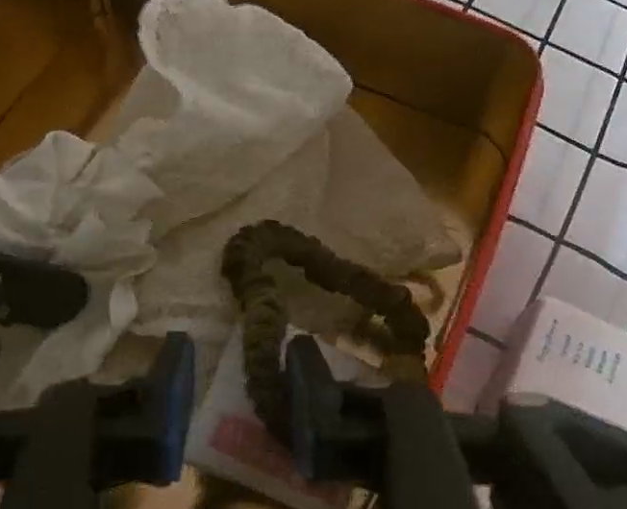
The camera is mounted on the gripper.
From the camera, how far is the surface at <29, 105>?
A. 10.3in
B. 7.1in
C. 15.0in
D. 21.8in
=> A
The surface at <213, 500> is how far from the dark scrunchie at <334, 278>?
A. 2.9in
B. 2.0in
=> A
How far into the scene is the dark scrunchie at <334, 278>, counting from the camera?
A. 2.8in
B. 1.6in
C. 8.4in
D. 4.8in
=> C
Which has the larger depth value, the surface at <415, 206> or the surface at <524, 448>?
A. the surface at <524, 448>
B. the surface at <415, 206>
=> B
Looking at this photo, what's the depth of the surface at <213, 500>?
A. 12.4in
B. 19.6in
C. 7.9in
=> C
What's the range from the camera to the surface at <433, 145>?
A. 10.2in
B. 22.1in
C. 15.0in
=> A
